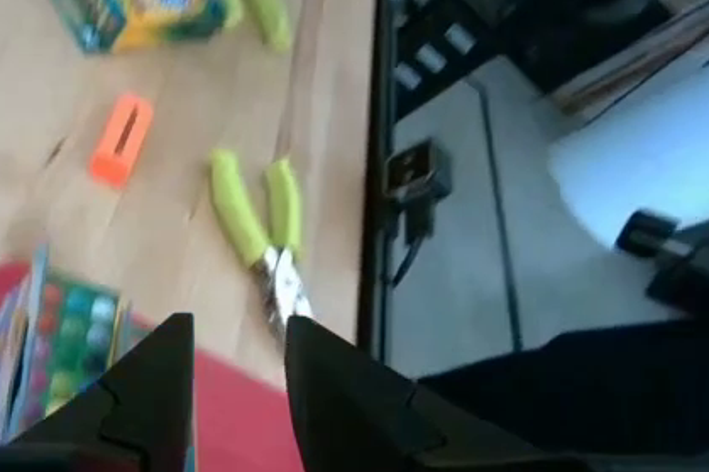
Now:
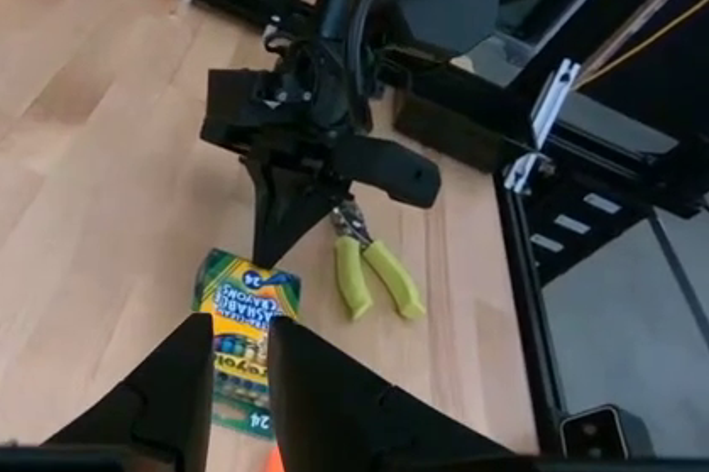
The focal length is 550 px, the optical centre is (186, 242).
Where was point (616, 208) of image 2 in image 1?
[470, 46]
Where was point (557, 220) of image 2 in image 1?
[421, 51]
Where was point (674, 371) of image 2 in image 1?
[472, 260]
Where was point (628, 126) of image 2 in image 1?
hidden
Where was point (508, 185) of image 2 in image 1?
out of view
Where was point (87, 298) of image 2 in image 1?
out of view
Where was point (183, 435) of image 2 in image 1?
on the gripper
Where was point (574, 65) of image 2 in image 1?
out of view
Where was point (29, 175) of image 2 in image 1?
out of view
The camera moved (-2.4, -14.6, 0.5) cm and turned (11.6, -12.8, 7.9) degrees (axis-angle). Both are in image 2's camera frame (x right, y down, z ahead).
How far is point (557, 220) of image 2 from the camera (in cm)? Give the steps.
Match in image 1: (421, 51)
Lens distortion: small
With the camera's turn undone = (421, 51) rotated by (-11.6, 12.8, -7.9) degrees = (540, 113)
Disparity in y = 113 - 220 = -107 px
Pixels from centre = 113 - 242 = -129 px
Depth = (focal length · move down - pixels from centre · move ahead) / disparity = (550 · (-14.6) - (-129) · 0.5) / (-107) = (-8030 - (-64.5)) / (-107) = -7965.5 / (-107) = 74.4 cm
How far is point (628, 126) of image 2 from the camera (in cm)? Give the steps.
Match in image 1: hidden, so can't triangulate
Estimated depth ≈ 299.3 cm
